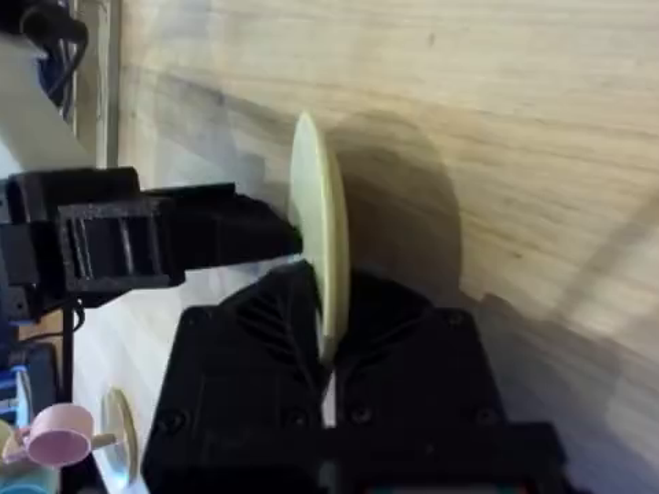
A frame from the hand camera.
the surface at (x=357, y=398) distance to camera - 12.2 cm
the surface at (x=488, y=408) camera range - 11.9 cm
the surface at (x=287, y=457)-the surface at (x=95, y=144) closer to camera - the surface at (x=287, y=457)
camera depth of the surface at (x=239, y=459) - 10.2 cm
